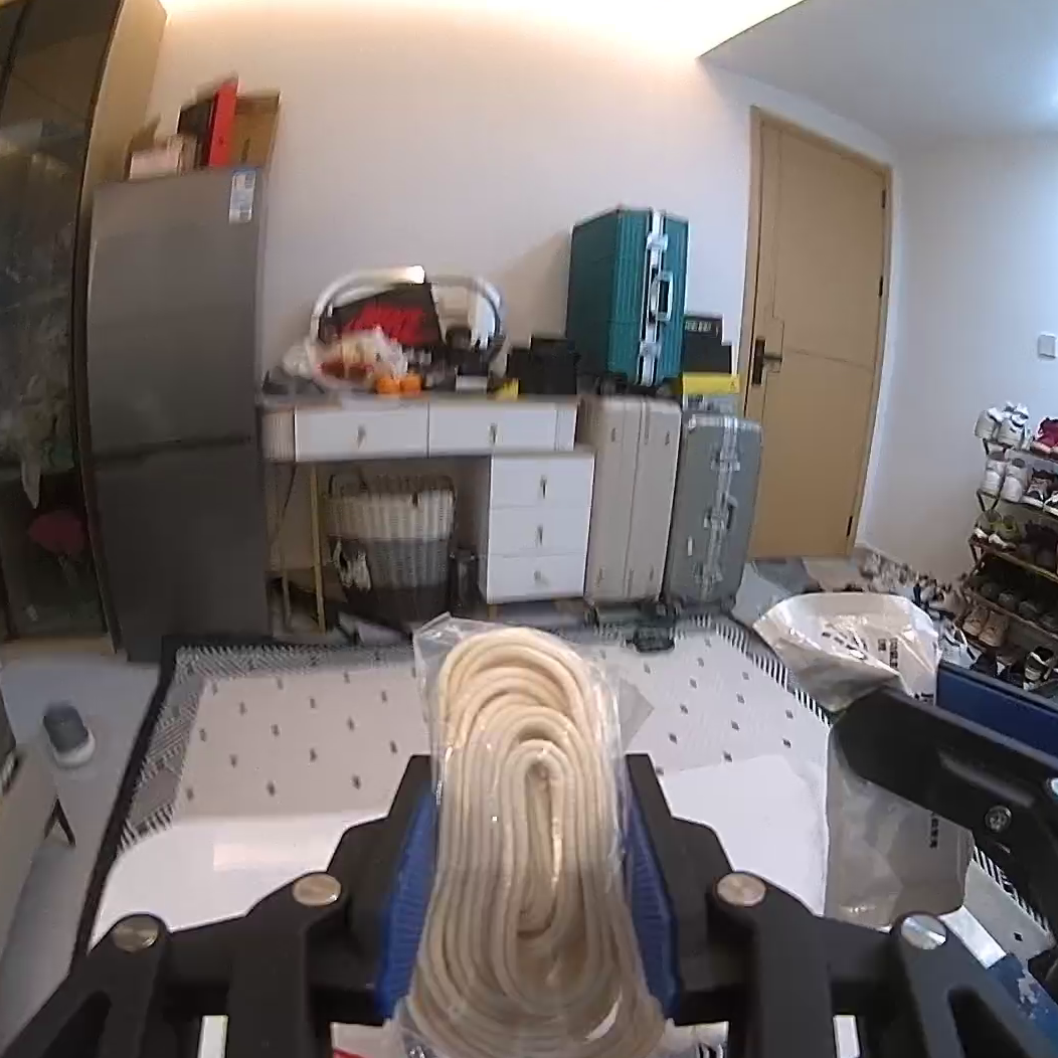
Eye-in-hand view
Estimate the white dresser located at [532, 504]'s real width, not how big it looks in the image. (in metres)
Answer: Around 0.37 metres across.
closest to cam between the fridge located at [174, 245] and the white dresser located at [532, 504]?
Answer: That would be the fridge.
